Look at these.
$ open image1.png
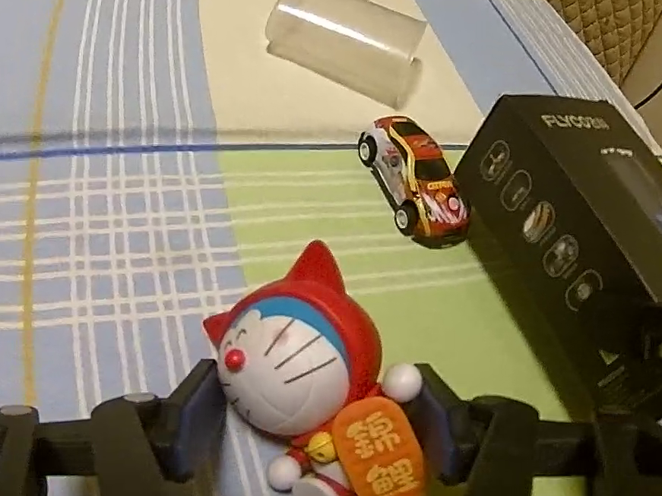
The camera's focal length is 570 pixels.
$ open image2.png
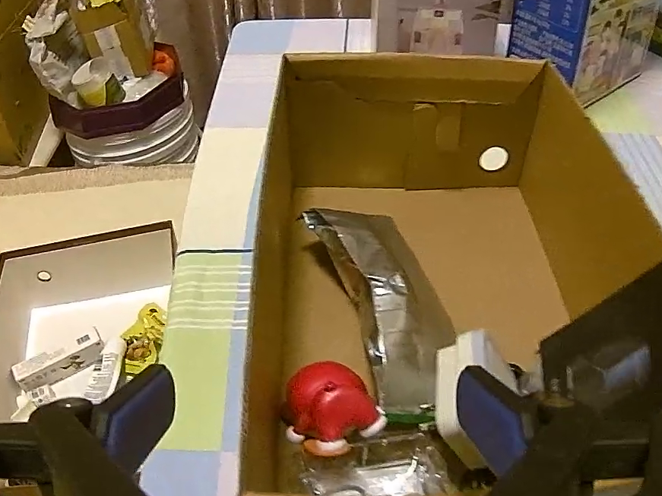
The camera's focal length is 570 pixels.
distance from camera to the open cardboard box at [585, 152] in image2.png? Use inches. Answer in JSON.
{"answer_in": 13.8}
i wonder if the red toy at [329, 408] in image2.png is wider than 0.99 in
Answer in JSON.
{"answer": true}
